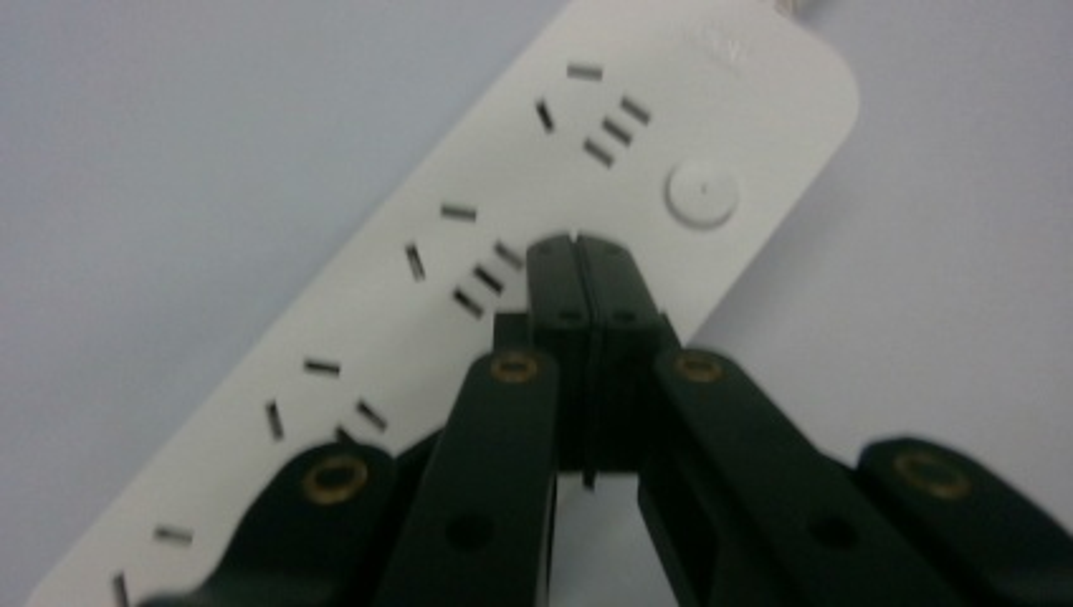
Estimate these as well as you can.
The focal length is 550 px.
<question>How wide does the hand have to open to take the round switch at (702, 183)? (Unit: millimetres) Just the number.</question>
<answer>14</answer>
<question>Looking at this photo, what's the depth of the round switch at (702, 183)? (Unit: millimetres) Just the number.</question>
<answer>112</answer>
